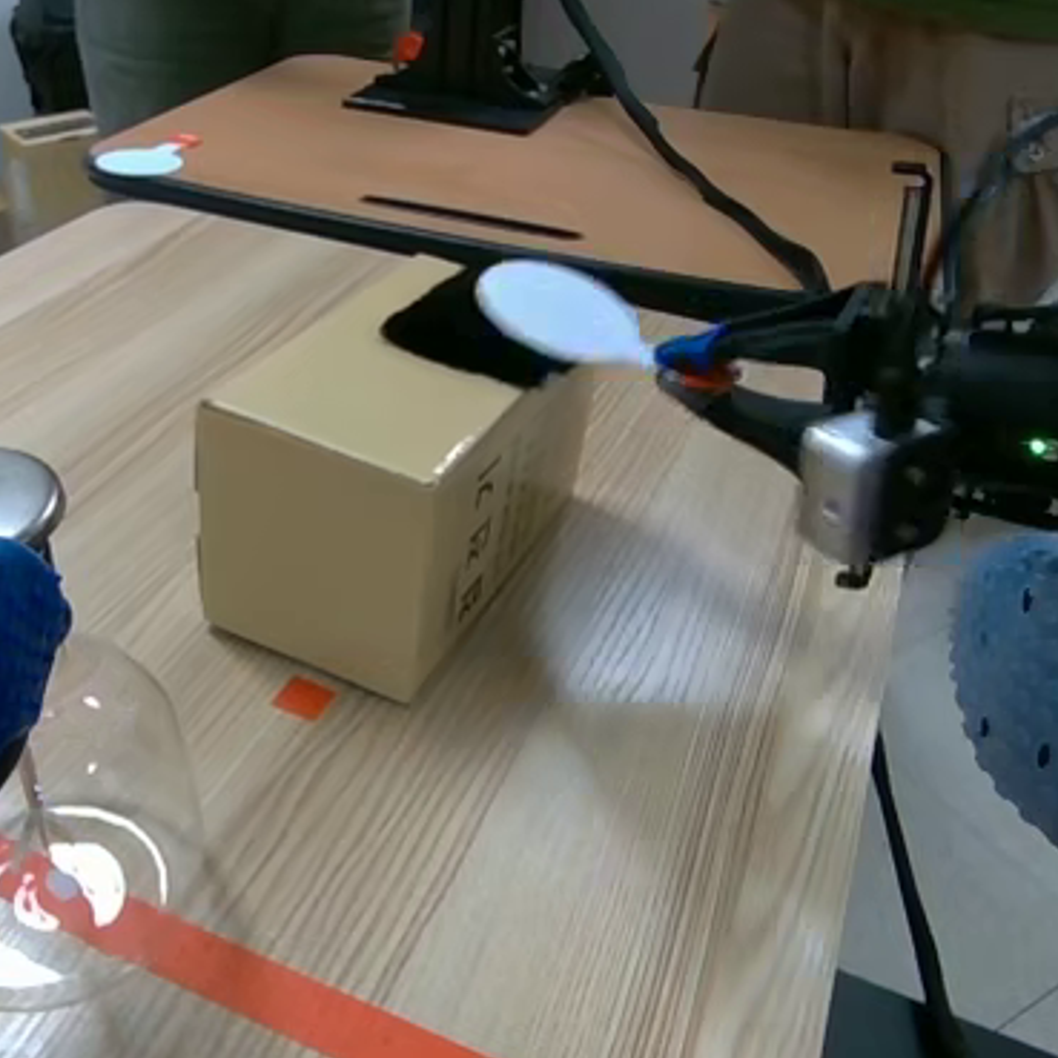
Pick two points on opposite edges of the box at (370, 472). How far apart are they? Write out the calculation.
Physical span ≈ 13.7 cm
Opposite edges: (238, 633), (455, 370)
Span in the image = √((455 - 238)² + (633 - 370)²) = 341 px
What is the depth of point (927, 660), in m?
1.696
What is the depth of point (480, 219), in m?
0.860
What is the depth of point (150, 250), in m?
0.791
